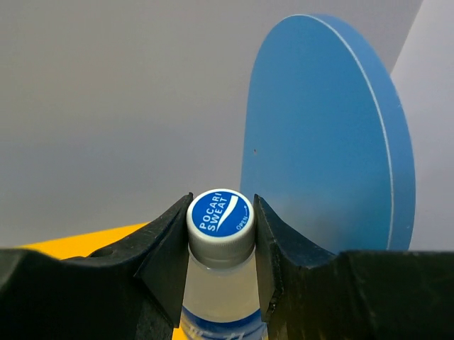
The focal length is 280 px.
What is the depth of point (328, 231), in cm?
15.6
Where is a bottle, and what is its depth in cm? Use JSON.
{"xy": [221, 307], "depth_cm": 13.1}
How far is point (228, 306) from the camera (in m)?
0.132
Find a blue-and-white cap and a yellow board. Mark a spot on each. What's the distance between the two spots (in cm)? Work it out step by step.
Blue-and-white cap: pixel (220, 216), depth ≈ 11.9 cm
Yellow board: pixel (81, 244), depth ≈ 33.3 cm
Difference in the image plane ≈ 19.1 cm
Depth difference = 33.3 - 11.9 = 21.4 cm
Straight-line distance = √(difference in the image plane² + depth difference²) = √(19.1² + 21.4²) = 28.7 cm
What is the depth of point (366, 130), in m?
0.119
